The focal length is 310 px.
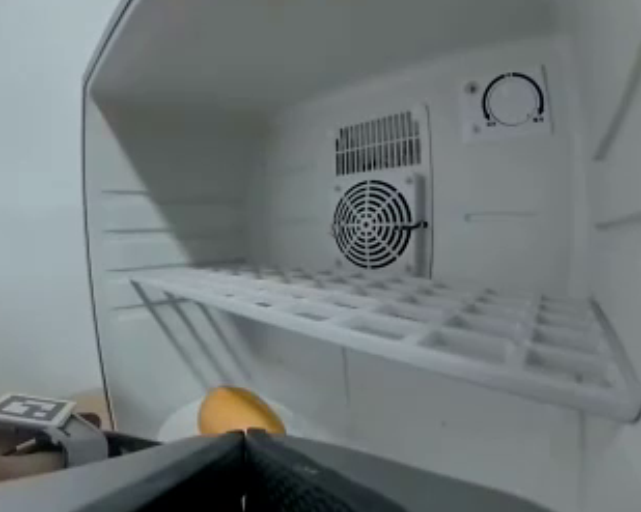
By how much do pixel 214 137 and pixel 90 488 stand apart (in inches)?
13.31

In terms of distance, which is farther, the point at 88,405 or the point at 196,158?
the point at 88,405

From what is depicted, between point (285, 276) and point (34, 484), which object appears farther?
point (285, 276)

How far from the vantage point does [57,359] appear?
16.39 inches

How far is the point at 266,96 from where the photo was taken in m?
0.298

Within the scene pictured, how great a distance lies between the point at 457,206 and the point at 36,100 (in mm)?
637

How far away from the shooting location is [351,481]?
0.074 metres

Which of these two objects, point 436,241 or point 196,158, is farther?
point 196,158

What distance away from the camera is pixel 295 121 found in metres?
0.327

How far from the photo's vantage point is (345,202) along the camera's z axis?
0.296m

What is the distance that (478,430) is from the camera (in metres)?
0.232

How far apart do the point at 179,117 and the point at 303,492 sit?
335 millimetres

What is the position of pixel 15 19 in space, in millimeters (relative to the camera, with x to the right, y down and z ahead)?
(-502, -438, 312)

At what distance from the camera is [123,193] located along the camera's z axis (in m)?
0.262

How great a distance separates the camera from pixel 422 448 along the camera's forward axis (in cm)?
26.0

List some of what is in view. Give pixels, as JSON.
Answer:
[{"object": "white wire shelf", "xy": [397, 324]}]

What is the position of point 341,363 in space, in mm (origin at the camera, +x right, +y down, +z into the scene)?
(24, 111, 318)

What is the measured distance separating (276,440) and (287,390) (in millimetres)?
289
